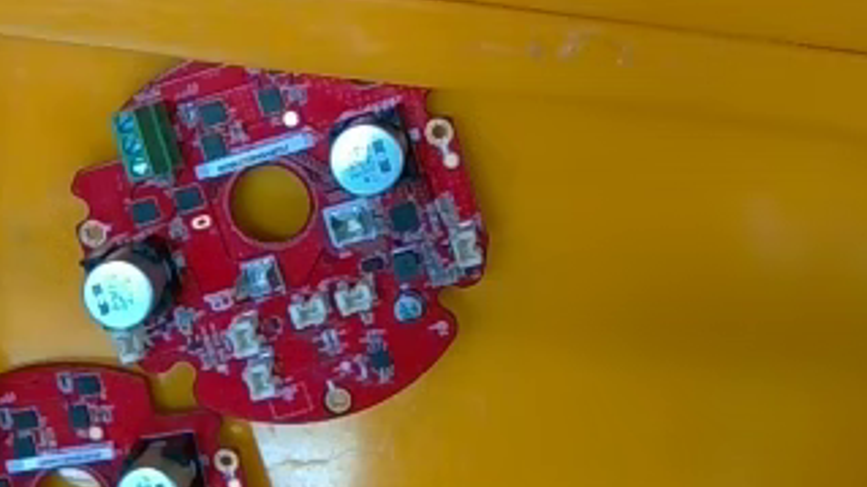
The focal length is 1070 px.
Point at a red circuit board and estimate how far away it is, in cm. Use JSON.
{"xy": [251, 327], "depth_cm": 25.1}
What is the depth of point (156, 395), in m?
0.270
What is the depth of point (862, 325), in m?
0.271
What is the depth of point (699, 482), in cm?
28.7
